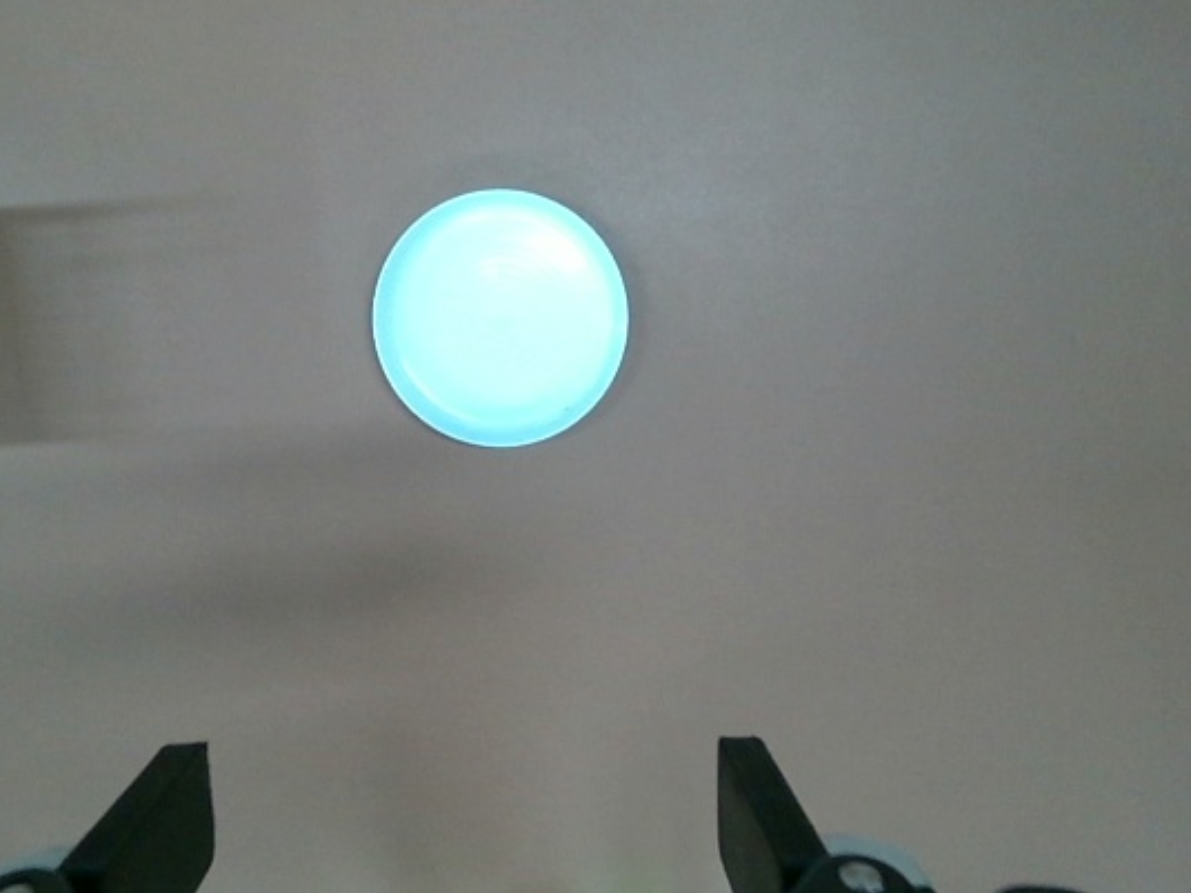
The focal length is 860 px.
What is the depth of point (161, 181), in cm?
61.6
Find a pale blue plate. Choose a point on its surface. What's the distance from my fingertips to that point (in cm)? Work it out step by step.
Where the fingertips would meet: pixel (464, 756), depth ≈ 16.4 cm
Pale blue plate: pixel (501, 318), depth ≈ 63.1 cm
Forward = object depth − fingertip depth = 63.1 − 16.4 = 46.7 cm
Right of the fingertips ≈ -0.4 cm
Down from the fingertips ≈ -15.1 cm
Straight-line distance = √(forward² + right² + down²) = √(46.7² + (-0.4)² + (-15.1)²) = 49.1 cm
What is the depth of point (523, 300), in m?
0.629
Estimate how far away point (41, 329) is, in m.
0.633
